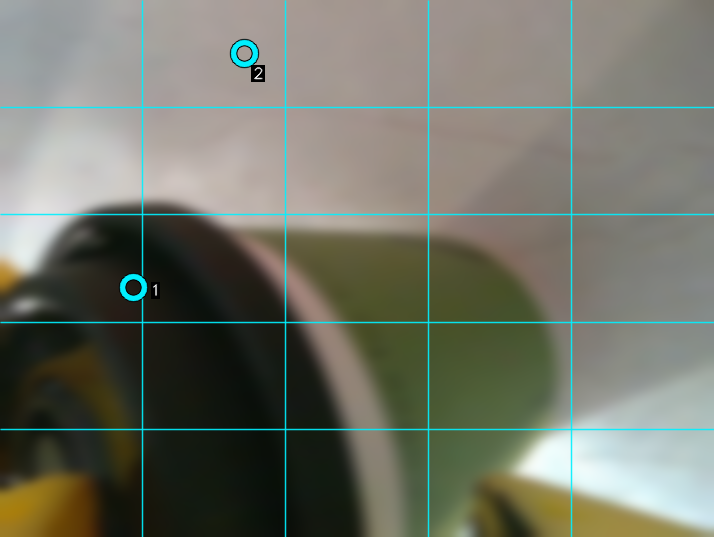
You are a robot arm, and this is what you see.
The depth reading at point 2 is 234 mm.
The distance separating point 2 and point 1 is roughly 162 mm.
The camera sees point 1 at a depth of 94 mm.
